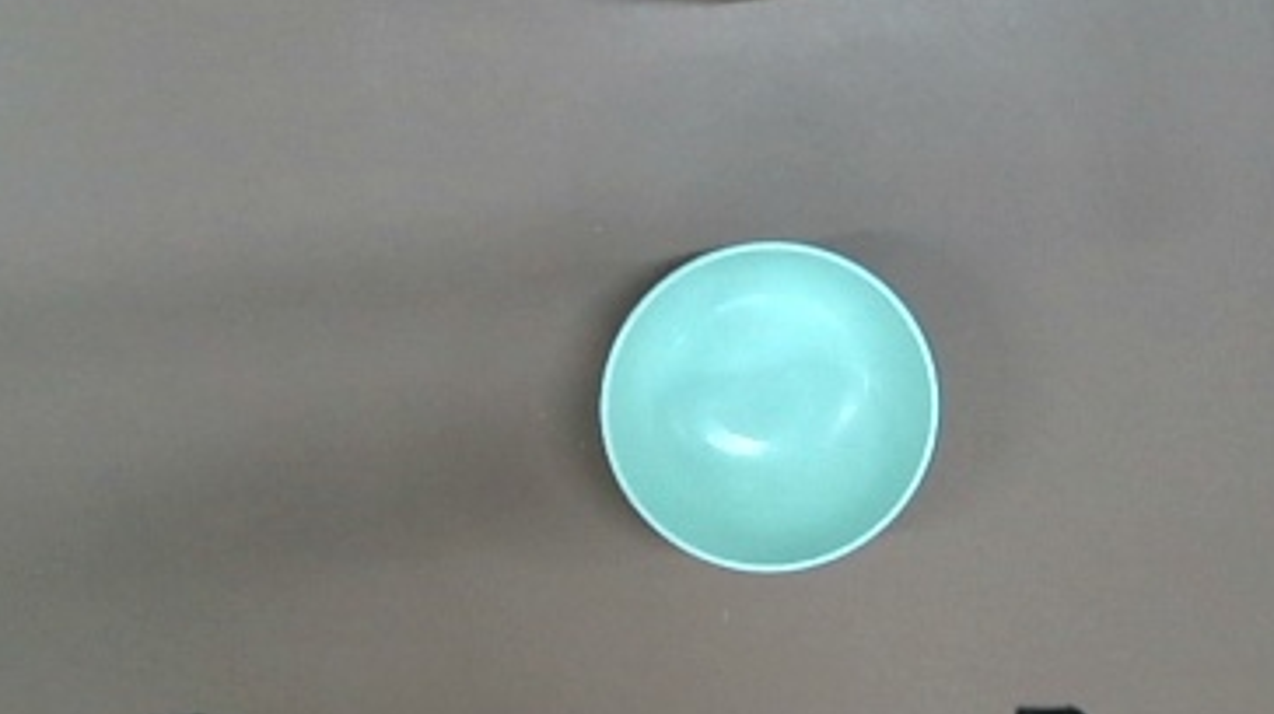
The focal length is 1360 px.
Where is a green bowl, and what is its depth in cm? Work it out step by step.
Location: (764, 407)
Edge pixels: (651, 289), (886, 524)
Size in the image = √((886 - 651)² + (524 - 289)²) = 332 px
Actual size ≈ 13.8 cm
Depth = focal length · actual size / size in the image = 1360 · 13.8 / 332 = 56.5 cm
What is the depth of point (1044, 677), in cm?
59.9
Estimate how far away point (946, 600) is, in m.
0.595
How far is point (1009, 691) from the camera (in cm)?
59.9
